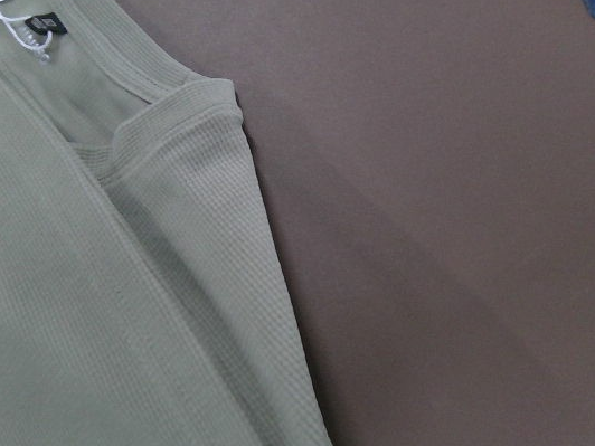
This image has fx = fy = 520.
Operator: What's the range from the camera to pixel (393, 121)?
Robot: 23.0 cm.
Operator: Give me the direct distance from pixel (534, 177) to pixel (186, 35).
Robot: 16.9 cm.
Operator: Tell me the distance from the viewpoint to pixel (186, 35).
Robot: 24.6 cm.
